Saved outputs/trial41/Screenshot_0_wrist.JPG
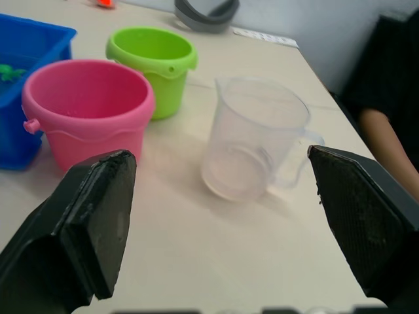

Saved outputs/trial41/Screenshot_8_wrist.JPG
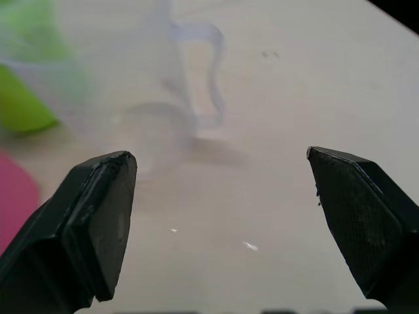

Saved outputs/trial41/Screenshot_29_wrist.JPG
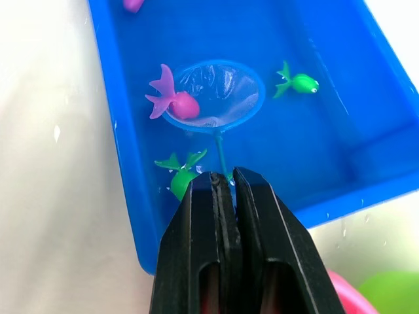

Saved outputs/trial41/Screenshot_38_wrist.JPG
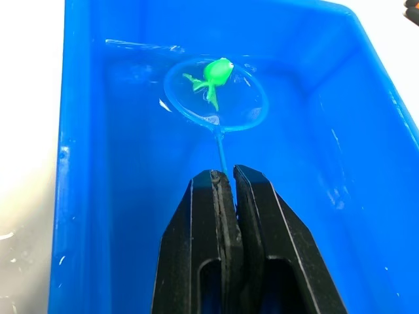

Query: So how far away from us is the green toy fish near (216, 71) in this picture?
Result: It's roughly 17.1 centimetres from the lens.
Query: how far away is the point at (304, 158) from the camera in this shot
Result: About 20.6 centimetres.
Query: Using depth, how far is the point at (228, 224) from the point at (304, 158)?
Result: The distance is about 15.8 centimetres.
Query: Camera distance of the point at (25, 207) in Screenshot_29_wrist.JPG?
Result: Around 19.2 centimetres.
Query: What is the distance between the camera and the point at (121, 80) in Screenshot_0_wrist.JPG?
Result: About 26.3 centimetres from the camera.
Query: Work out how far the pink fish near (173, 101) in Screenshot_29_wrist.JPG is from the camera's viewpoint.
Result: Around 18.3 centimetres.
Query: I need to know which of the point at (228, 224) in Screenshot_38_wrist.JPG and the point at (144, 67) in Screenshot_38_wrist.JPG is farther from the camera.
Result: The point at (144, 67) in Screenshot_38_wrist.JPG is more distant.
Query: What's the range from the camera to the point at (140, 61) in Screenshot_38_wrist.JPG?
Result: Approximately 18.9 centimetres.
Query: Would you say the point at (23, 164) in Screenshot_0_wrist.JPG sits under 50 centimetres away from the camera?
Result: yep
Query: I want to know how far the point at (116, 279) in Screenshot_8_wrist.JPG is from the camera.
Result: About 7.0 centimetres from the camera.
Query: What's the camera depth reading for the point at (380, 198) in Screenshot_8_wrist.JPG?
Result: I'd estimate 6.1 centimetres.
